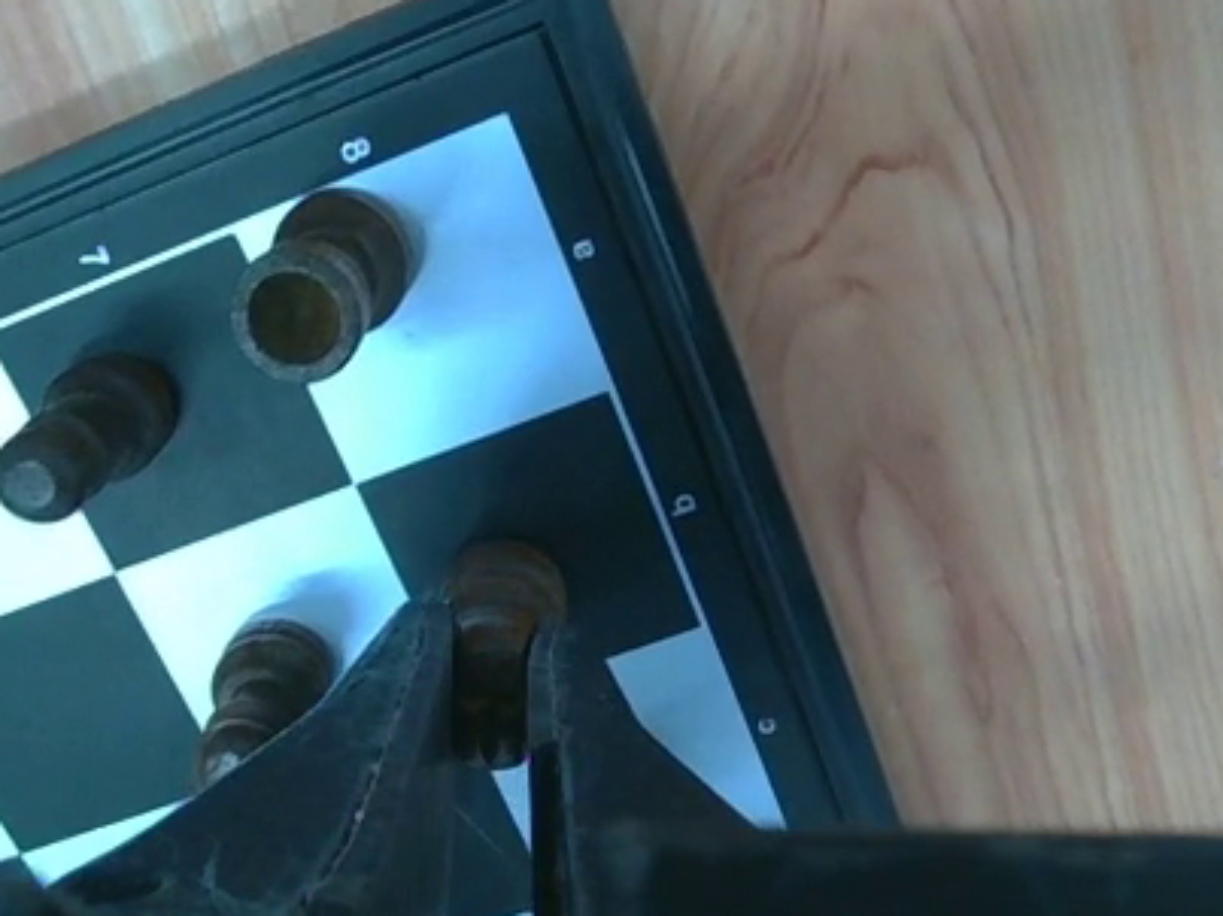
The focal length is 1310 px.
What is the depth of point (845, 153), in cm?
17.2
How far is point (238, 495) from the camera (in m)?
0.17
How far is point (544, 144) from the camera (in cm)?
15.2
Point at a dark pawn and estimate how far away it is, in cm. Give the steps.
Position in the image: (98, 429)
Opposite edges: (43, 397), (122, 477)
Span in the image = √((122 − 43)² + (477 − 397)²) = 112 px
True span ≈ 1.3 cm
Distance = focal length × true span ÷ span in the image = 1310 × 1.3 ÷ 112 = 15.2 cm
